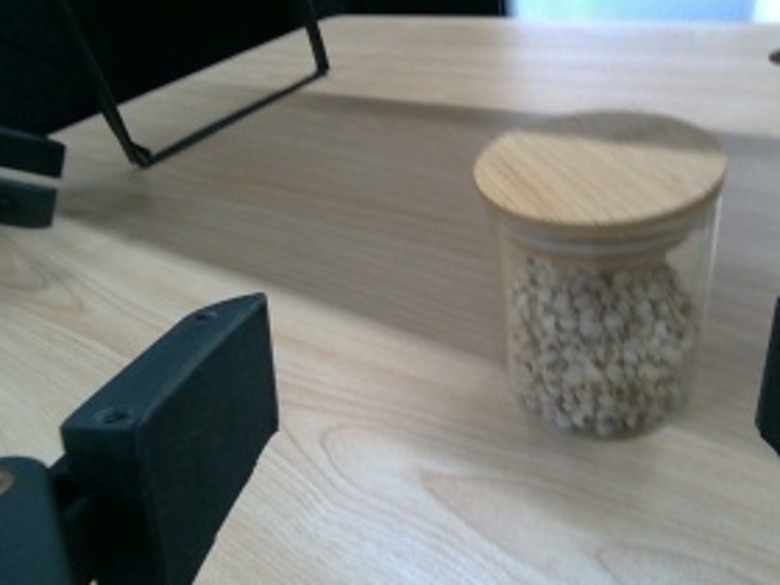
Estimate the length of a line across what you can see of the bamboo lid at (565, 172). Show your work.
Physical size: about 6.5 cm
Edges: (474, 172), (725, 172)
Size in the image = 725 - 474 = 251 px
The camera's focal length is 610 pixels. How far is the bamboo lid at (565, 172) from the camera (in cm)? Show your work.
Depth = focal length * physical size / size in the image = 610 * 6.5 / 251 = 15.8 cm
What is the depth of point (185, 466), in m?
0.07
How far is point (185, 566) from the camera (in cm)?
7.0
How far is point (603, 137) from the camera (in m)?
0.18
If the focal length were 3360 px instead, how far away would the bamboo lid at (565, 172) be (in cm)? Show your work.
Depth = focal length * physical size / size in the image = 3360 * 6.5 / 251 = 87.0 cm
